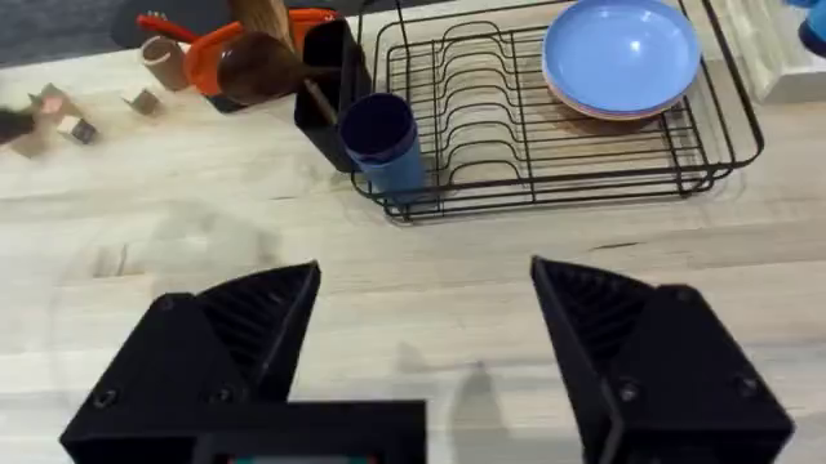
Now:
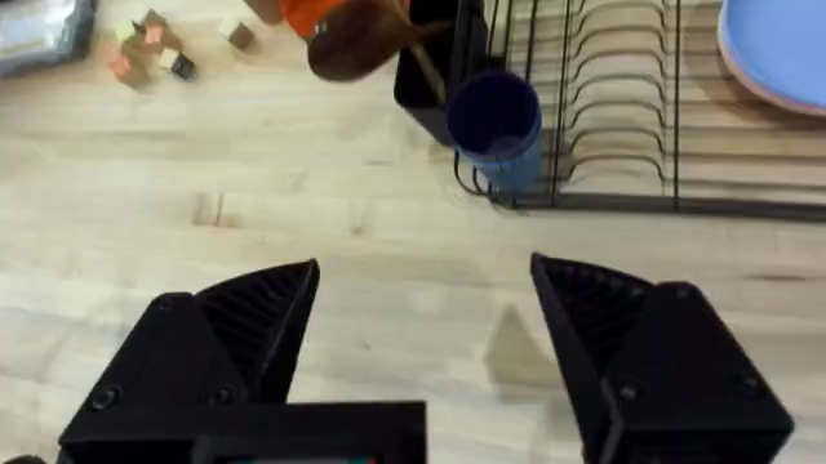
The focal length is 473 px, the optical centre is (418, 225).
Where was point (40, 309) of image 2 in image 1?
out of view
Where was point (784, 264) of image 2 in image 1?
[619, 233]
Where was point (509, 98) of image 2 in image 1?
[390, 113]
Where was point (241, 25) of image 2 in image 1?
[145, 91]
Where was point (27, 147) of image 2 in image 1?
out of view
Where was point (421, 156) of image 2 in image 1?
[323, 187]
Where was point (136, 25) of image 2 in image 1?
[32, 96]
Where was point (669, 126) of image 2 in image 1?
[519, 141]
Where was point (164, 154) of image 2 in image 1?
[61, 214]
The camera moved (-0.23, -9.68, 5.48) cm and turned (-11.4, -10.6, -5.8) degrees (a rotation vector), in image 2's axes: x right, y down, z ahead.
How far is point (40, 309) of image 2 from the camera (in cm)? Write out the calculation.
Same point in image 1: out of view, so can't triangulate
Depth ≈ 66.1 cm
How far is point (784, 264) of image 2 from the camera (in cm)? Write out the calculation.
Same point in image 1: (619, 233)
Lens distortion: small
Without the rotation = (619, 233) rotated by (11.4, 10.6, 5.8) degrees = (739, 161)
Shift in y = 161 − 264 = -103 px
Pixels from centre = 161 − 225 = -64 px
Depth = (focal length × move down − pixels from centre × move ahead) / shift = (473 × (-9.68) − (-64) × 5.48) / (-103) = (-4578.64 − (-350.72)) / (-103) = -4227.92 / (-103) = 41.0 cm
